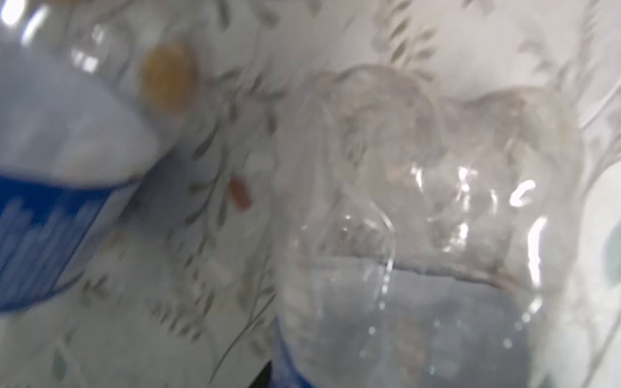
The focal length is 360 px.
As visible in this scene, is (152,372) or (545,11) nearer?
(545,11)

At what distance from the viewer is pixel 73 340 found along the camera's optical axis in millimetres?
159

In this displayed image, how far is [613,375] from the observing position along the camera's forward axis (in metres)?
0.082

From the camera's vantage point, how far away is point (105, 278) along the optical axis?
14.9 cm

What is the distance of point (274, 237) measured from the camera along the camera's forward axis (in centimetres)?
11.8

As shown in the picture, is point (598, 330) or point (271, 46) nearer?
point (598, 330)

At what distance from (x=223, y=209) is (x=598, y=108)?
0.111 metres

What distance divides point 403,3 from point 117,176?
0.082m

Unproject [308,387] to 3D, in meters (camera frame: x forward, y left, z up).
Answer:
(0.066, 0.000, -0.031)

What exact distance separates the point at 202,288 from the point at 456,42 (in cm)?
10.8

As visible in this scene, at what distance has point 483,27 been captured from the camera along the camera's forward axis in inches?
3.30

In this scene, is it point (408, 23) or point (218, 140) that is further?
point (218, 140)

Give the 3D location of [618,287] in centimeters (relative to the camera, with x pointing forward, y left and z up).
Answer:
(7.8, -7.8, -2.3)

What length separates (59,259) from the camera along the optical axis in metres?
0.106

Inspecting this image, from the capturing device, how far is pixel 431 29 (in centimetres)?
8.9

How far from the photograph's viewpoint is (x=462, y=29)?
8.6cm

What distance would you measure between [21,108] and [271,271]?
0.226ft

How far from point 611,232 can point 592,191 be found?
0.035 feet

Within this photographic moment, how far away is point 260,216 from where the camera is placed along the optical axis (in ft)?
0.392

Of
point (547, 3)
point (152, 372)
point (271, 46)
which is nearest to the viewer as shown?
point (547, 3)

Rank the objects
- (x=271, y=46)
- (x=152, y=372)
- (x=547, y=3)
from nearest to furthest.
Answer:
1. (x=547, y=3)
2. (x=271, y=46)
3. (x=152, y=372)

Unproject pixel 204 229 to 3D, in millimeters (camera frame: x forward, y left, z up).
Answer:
(129, 33, -10)
